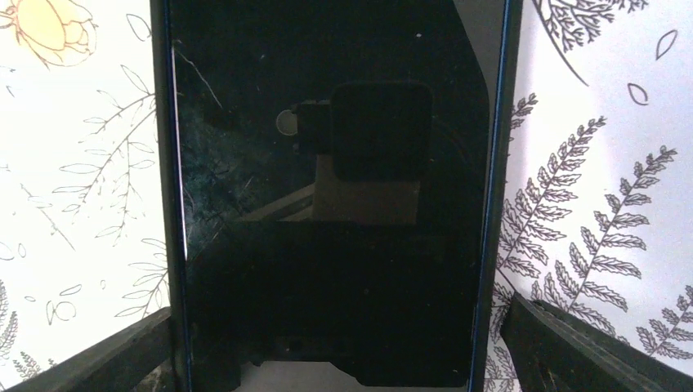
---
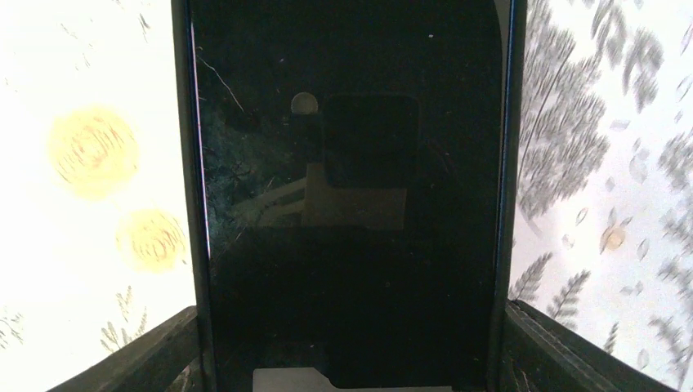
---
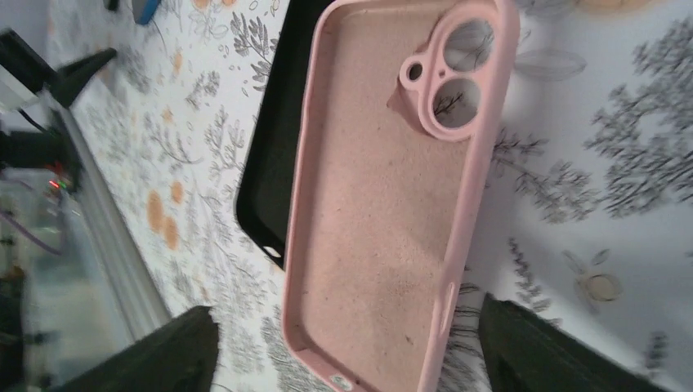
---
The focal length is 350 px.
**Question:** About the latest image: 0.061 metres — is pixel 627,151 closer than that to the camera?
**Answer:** no

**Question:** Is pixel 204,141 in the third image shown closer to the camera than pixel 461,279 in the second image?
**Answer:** no

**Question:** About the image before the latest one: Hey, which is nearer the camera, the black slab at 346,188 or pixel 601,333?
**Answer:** black slab at 346,188

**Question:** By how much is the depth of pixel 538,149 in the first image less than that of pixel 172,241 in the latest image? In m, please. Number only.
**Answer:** 0.218

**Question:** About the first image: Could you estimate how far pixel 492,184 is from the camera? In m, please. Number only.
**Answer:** 0.087

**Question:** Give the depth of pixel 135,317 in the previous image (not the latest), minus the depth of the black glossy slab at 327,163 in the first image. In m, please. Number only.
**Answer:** 0.054

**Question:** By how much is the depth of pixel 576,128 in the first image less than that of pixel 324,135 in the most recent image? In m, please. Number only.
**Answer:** 0.060

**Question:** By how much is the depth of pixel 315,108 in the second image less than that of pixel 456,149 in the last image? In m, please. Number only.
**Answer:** 0.037

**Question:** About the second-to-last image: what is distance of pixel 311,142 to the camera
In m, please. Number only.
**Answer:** 0.076

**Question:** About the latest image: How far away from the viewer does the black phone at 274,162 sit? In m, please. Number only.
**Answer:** 0.191

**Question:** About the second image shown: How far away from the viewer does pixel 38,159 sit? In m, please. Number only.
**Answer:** 0.132

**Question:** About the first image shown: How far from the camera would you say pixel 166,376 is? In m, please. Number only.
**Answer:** 0.087

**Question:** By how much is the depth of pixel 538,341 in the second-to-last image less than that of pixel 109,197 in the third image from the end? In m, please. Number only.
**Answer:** 0.024

